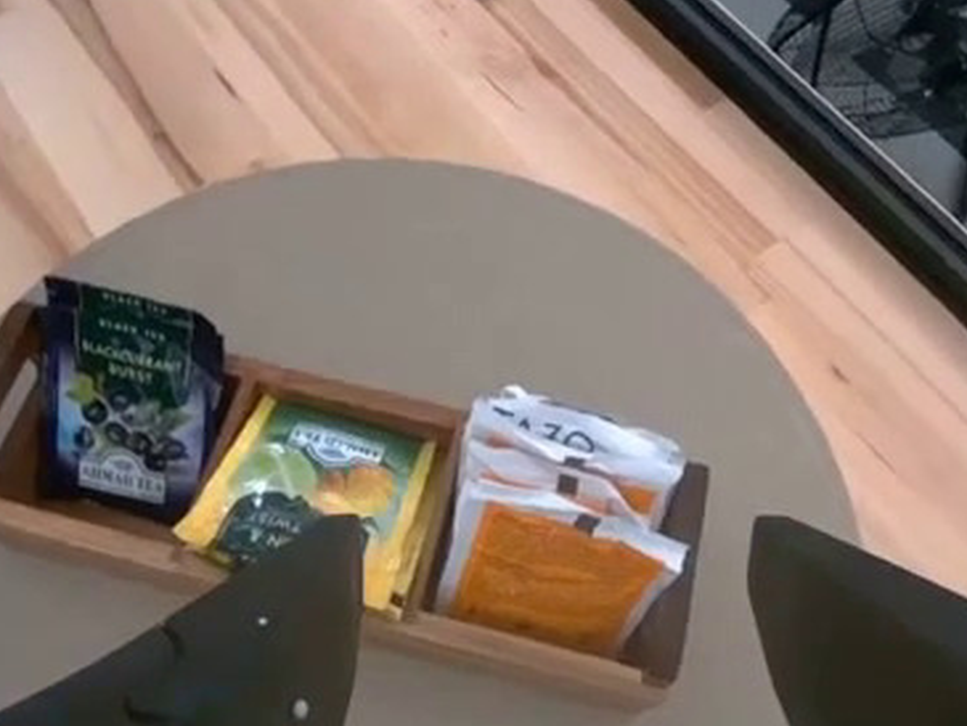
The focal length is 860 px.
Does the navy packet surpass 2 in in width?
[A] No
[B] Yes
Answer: [B]
